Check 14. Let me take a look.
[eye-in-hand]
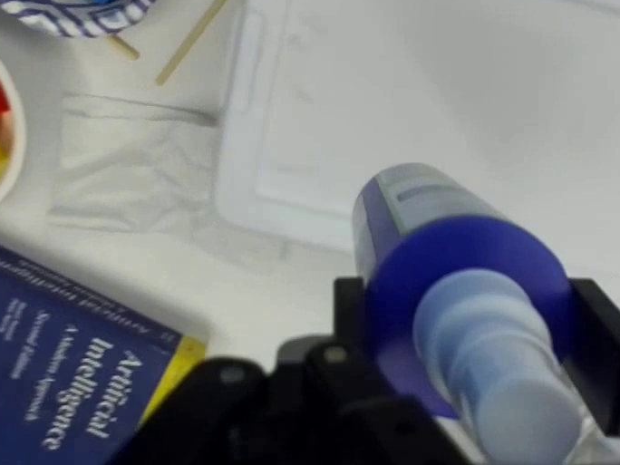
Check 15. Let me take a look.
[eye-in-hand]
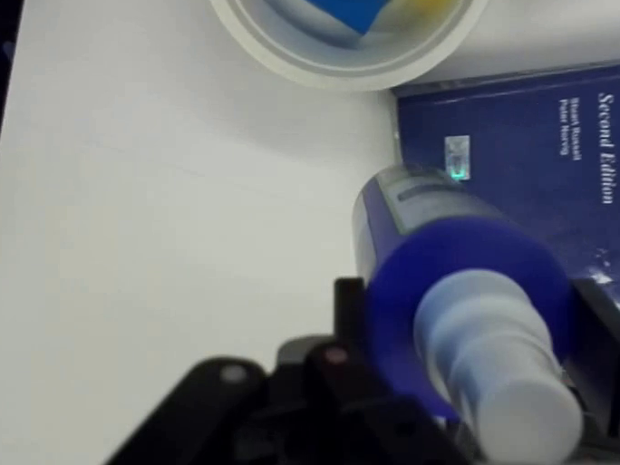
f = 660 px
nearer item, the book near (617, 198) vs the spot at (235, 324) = the book near (617, 198)
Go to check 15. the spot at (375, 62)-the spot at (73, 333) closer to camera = the spot at (375, 62)
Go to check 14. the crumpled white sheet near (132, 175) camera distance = 528 mm
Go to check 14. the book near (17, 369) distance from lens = 544 mm
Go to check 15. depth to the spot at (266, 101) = 423 mm
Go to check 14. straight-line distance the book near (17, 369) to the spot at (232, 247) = 197 mm
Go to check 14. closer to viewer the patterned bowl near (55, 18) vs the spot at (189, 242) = the patterned bowl near (55, 18)
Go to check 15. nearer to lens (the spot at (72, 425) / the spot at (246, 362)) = the spot at (246, 362)
